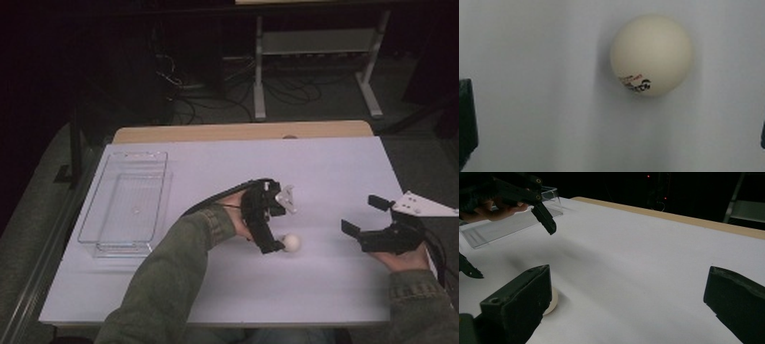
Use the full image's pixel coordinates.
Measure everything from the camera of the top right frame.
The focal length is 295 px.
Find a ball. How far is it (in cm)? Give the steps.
Position in the image: (650, 54)
Edges: (624, 27), (681, 83)
Size in pixels = sqrt((681 - 624)^2 + (83 - 27)^2) = 80 px
Real size: about 3.7 cm
Depth = focal length * real size / size in pixels = 295 * 3.7 / 80 = 13.6 cm
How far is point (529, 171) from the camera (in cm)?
16.5
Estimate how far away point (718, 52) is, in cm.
16.3
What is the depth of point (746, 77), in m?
0.158
